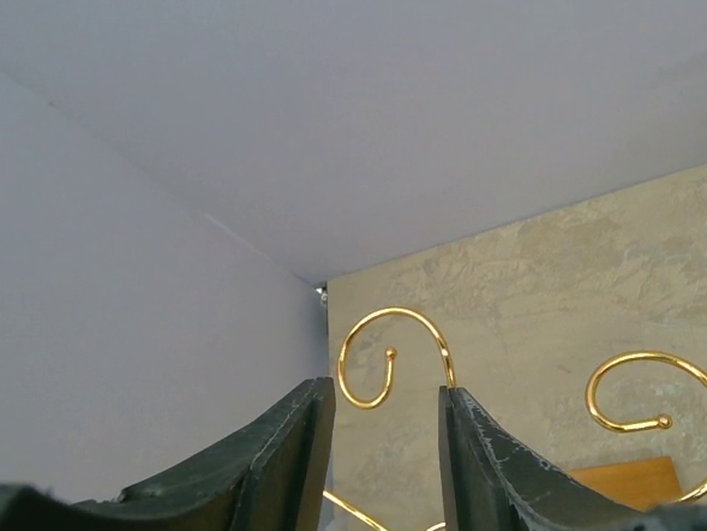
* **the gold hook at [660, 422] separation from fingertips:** 41.8 centimeters
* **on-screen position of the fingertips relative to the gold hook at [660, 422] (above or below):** above
